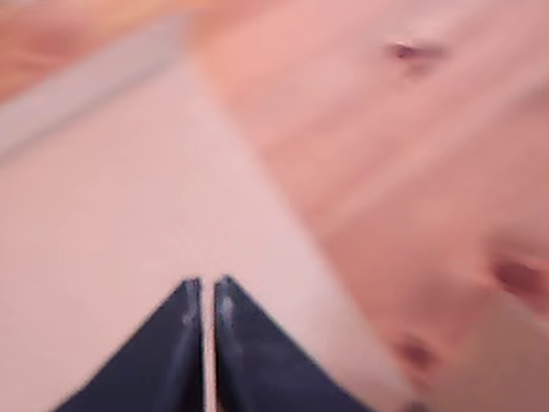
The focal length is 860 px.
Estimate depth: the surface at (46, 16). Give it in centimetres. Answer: 50.2
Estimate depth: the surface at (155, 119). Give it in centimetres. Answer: 27.6
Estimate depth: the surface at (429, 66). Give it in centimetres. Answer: 49.9
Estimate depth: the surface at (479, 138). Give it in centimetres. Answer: 47.2
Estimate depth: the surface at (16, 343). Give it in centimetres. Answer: 25.0
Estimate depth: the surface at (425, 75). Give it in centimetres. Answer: 49.4
